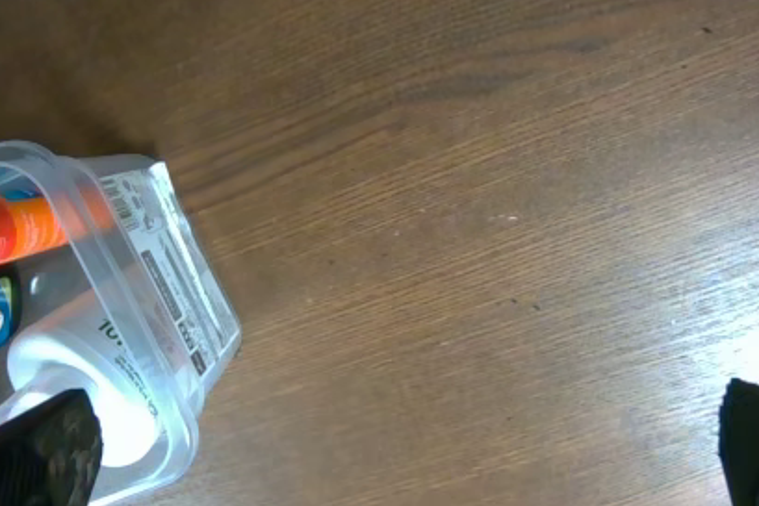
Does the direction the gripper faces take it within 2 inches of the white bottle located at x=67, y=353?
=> no
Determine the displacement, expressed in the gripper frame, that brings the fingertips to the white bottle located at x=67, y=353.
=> left: 4.4 inches, down: 2.5 inches and forward: 3.8 inches
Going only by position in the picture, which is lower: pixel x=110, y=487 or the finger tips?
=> pixel x=110, y=487
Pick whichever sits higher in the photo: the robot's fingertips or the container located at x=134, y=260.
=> the container located at x=134, y=260
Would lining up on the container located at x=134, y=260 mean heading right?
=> no
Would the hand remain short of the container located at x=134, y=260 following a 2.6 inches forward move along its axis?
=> yes
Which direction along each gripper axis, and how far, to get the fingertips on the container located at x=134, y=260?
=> left: 3.7 inches, down: 1.6 inches and forward: 4.8 inches
